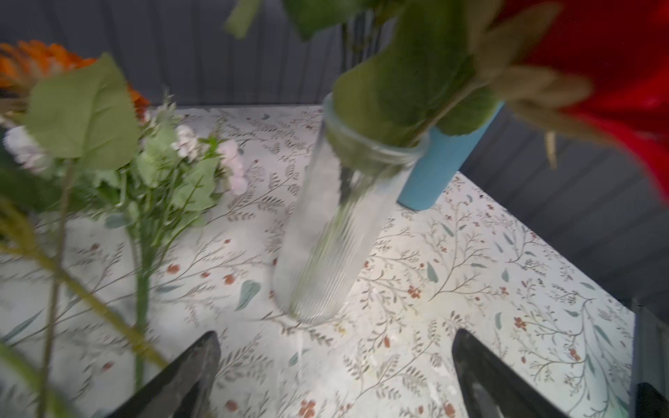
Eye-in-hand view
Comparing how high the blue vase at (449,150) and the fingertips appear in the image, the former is higher.
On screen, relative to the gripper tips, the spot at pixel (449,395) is lower.
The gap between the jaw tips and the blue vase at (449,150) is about 327 millimeters.
